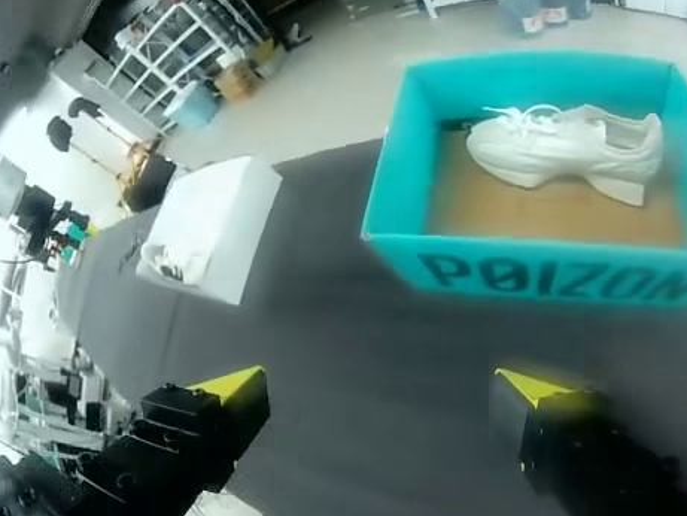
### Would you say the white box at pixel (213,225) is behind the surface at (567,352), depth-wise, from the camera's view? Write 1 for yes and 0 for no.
1

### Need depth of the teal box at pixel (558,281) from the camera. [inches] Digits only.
10.4

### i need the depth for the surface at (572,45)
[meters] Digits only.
1.207

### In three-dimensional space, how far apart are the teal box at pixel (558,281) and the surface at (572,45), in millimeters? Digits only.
2004

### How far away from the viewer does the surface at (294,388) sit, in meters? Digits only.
0.460

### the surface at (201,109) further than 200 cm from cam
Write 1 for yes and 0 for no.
1

